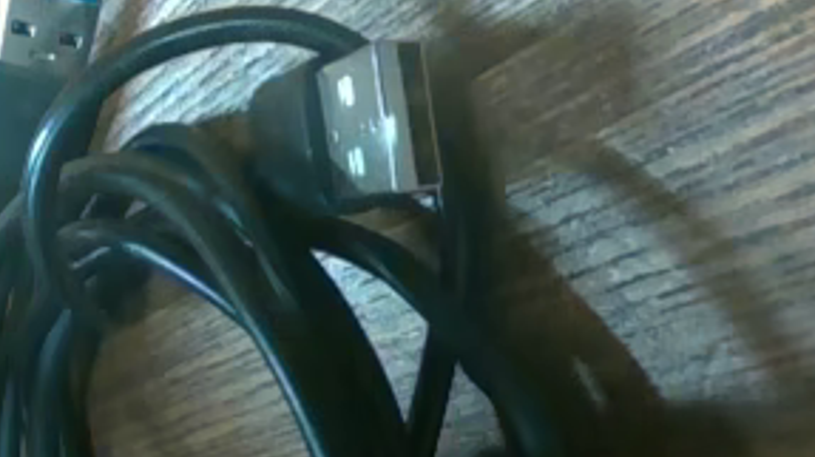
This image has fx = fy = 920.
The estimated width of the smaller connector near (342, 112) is 0.6 inches.
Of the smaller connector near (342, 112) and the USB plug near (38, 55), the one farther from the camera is the USB plug.
